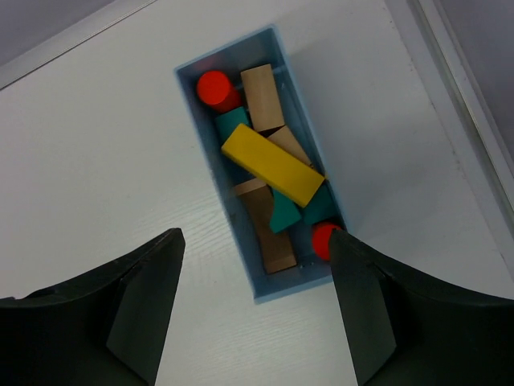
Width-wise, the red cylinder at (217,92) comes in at 2.3 cm.
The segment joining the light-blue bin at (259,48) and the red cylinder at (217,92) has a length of 4.2 cm.
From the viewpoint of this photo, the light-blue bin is 22.0 cm away.
